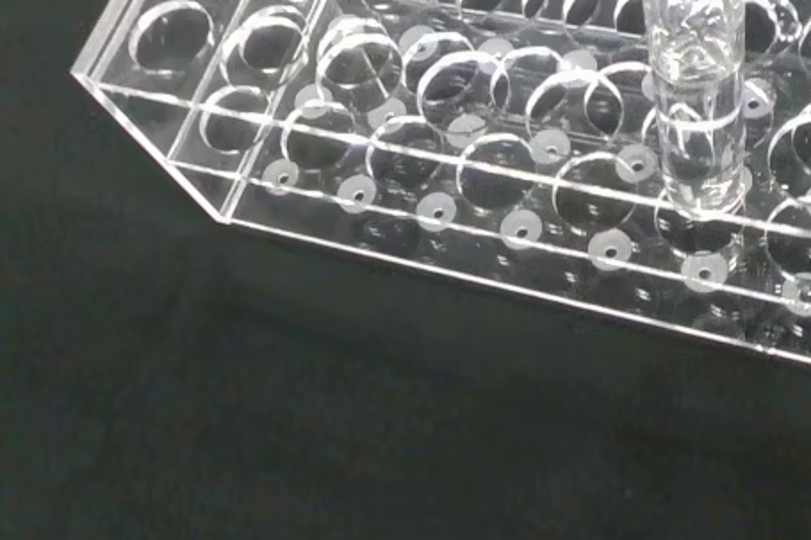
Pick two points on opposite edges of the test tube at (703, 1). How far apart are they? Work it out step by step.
True size ≈ 1.5 cm
Opposite edges: (646, 2), (742, 1)
Size in the image = √((742 − 646)² + (2 − 1)²) = 96 px
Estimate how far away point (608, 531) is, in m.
0.245
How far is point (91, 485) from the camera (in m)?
0.276
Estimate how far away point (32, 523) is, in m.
0.275
